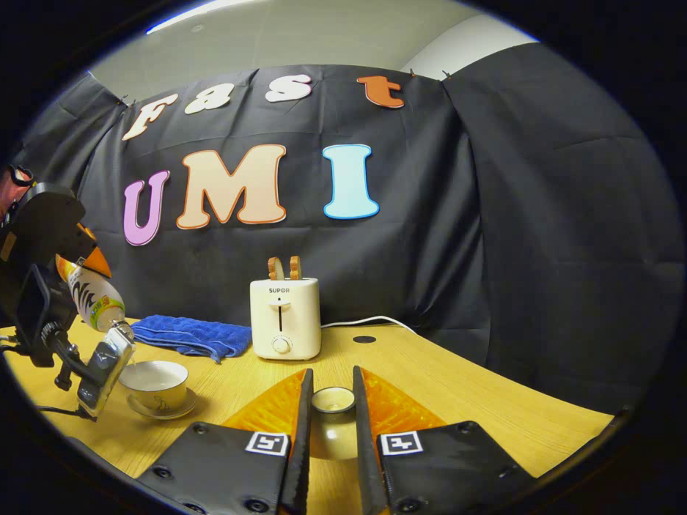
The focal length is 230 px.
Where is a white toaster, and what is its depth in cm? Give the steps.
Position in the image: (285, 299)
Opposite edges: (250, 320), (319, 318)
Apparent size = √((319 − 250)² + (320 − 318)²) = 69 px
Actual size ≈ 13.6 cm
Depth = focal length × actual size / apparent size = 230 × 13.6 / 69 = 45.3 cm
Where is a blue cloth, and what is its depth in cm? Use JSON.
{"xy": [197, 338], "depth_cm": 44.6}
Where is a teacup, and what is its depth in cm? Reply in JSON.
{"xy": [151, 379], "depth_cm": 19.3}
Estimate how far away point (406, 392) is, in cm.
28.4
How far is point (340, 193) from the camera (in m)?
0.755
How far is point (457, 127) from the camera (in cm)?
77.2
